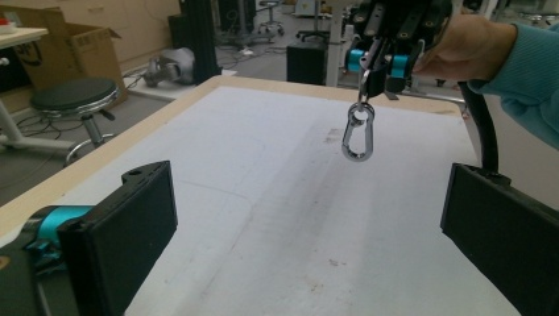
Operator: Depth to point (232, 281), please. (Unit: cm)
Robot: About 26.0 cm
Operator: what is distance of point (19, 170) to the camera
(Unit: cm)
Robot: About 148.2 cm
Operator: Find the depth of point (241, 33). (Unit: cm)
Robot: About 356.3 cm
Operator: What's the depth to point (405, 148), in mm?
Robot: About 439 mm
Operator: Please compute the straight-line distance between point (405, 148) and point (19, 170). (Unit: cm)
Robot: About 187.4 cm
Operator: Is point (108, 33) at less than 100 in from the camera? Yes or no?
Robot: Yes
